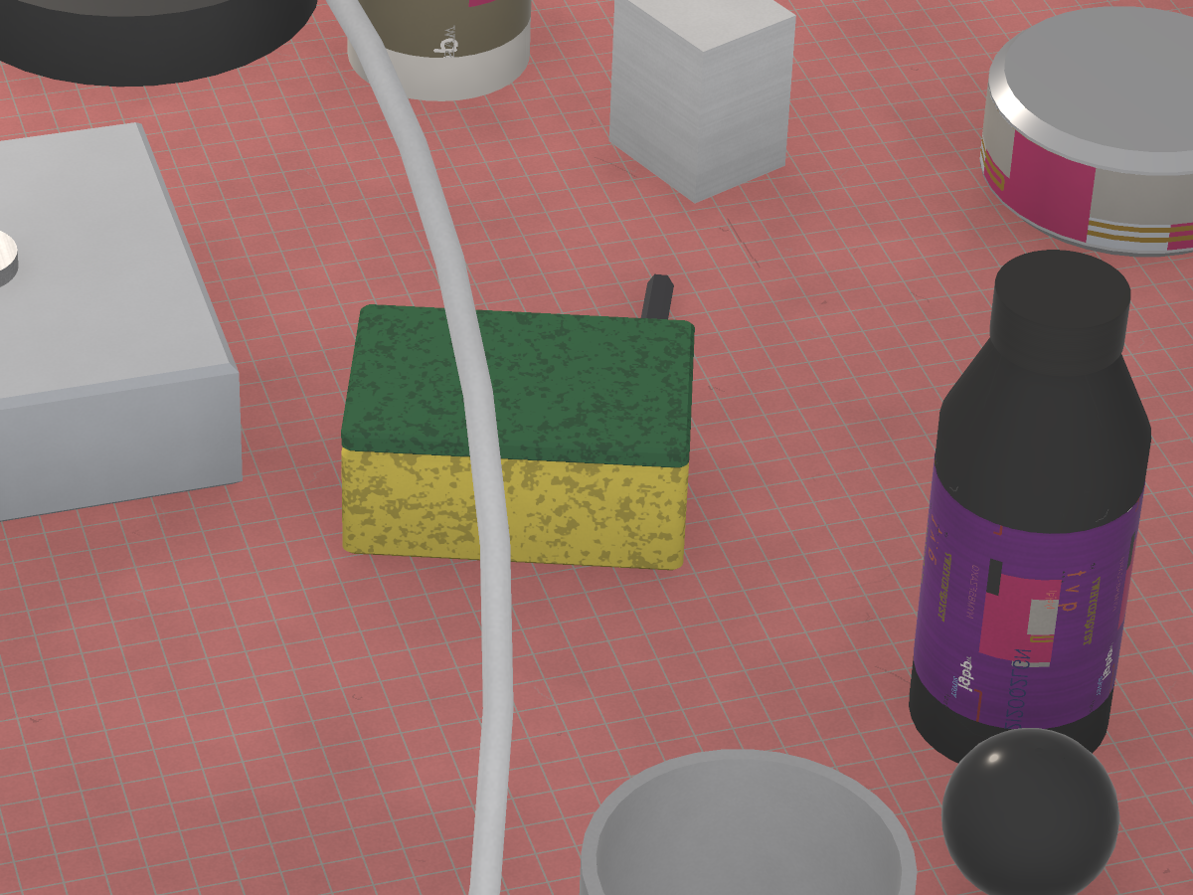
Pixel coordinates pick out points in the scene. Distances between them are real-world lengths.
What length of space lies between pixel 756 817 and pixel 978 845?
3.06 inches

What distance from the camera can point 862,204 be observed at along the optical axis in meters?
1.09

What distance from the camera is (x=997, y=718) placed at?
0.89 meters

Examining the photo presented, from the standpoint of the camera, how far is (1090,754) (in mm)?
858

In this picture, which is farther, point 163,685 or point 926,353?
point 926,353

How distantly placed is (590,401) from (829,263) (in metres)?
0.14

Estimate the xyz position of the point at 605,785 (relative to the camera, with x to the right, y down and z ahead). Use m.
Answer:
(0.002, 0.079, 0.896)

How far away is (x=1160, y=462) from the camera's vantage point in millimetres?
1001

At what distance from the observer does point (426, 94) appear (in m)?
1.13

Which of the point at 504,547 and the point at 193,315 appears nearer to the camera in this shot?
the point at 504,547

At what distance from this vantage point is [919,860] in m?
0.88

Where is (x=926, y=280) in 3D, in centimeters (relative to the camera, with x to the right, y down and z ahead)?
(9.1, -4.6, 106.2)

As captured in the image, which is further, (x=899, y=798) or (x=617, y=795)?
(x=899, y=798)

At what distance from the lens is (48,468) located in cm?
95.8

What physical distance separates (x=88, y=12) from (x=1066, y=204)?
0.944 ft

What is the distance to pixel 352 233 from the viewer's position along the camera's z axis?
42.21 inches

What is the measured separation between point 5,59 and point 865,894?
0.47 m
